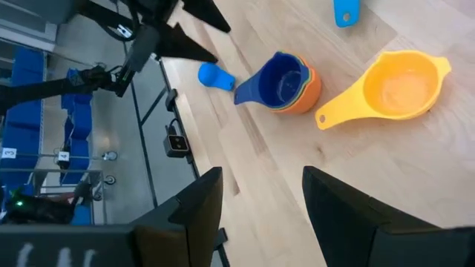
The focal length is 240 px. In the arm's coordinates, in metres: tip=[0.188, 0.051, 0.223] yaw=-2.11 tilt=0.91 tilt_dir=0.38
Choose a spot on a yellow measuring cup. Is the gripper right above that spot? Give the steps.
Yellow measuring cup: pixel (393, 93)
Going straight down, the gripper lands at: (395, 171)
Offset right in the picture ≈ 0.007 m
Offset up in the picture ≈ 0.090 m
Picture right, in the arm's axes = (cos(yaw), sin(yaw)) = (cos(-2.11), sin(-2.11)) = (-0.513, -0.858)
Picture up, in the arm's axes = (-sin(yaw), cos(yaw)) = (0.858, -0.513)
Move = offset right × picture right + offset up × picture up = 0.007 × (-0.513, -0.858) + 0.090 × (0.858, -0.513) = (0.074, -0.052) m
Goal = tip + move = (0.188, 0.051) + (0.074, -0.052) = (0.262, -0.001) m
Length of the move = √(0.074² + (-0.052)²) = 0.090 m
Lined up (within 0.02 m)? 0.090 ≥ 0.02, so no
